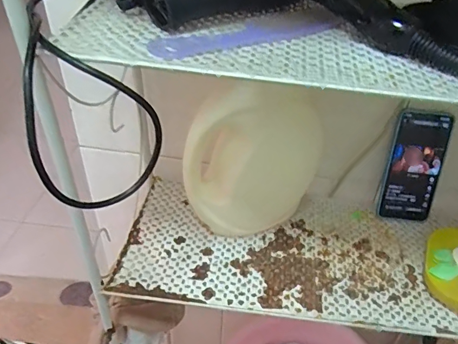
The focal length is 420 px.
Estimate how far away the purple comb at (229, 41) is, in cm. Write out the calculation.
Edges: (148, 51), (336, 25)
Physical span across the line of sight ≈ 17.7 cm
Span in the image = sqrt((336 - 148)^2 + (51 - 25)^2) = 190 px
Depth = focal length * physical span / span in the image = 420 * 17.7 / 190 = 39.1 cm
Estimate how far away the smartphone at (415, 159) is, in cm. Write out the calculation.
Edges: (429, 112), (399, 219)
Physical span across the line of sight ≈ 17.3 cm
Span in the image = sqrt((429 - 399)^2 + (219 - 112)^2) = 111 px
Depth = focal length * physical span / span in the image = 420 * 17.3 / 111 = 65.5 cm
